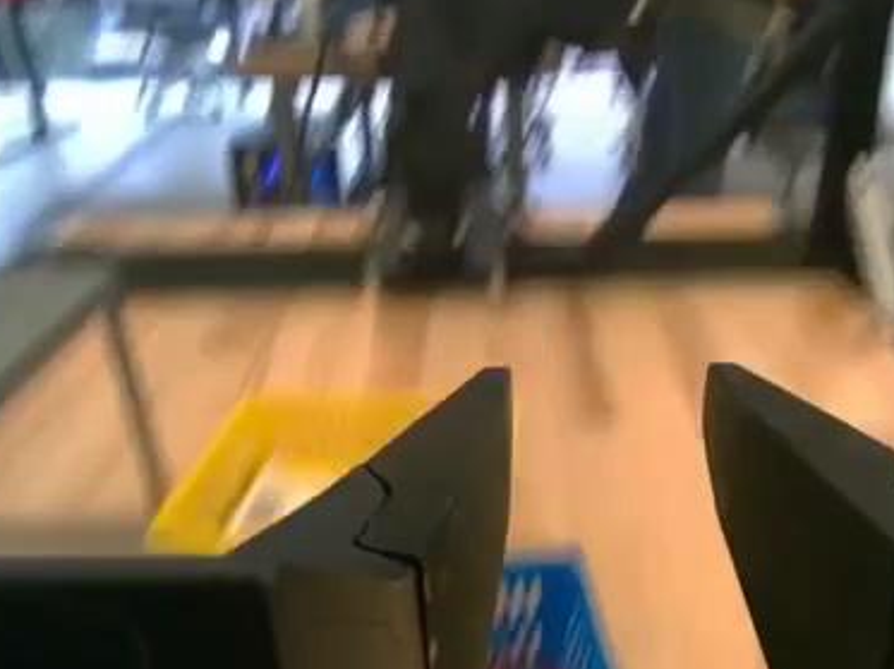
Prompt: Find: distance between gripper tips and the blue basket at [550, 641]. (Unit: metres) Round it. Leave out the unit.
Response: 0.26

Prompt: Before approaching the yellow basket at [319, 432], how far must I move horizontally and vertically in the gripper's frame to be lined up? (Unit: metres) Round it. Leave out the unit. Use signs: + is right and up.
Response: [-0.13, -0.17]

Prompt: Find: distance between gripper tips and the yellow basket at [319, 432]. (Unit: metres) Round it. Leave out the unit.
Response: 0.34

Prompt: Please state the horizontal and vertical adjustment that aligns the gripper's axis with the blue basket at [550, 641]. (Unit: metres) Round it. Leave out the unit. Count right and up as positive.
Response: [-0.01, -0.20]

